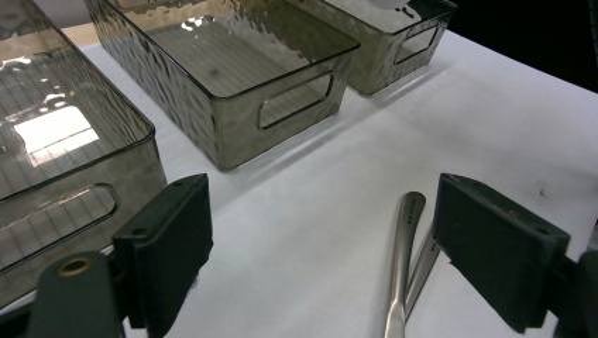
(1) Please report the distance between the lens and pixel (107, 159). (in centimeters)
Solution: It's roughly 15.7 centimeters from the lens.
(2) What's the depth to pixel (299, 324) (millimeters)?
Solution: Somewhere near 185 millimeters.
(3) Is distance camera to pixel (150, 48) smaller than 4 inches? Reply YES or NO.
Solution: NO
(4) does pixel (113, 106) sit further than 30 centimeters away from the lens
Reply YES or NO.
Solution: NO
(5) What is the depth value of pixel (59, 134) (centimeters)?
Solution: I'd say 25.5 centimeters.
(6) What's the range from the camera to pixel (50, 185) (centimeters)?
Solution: Around 14.3 centimeters.
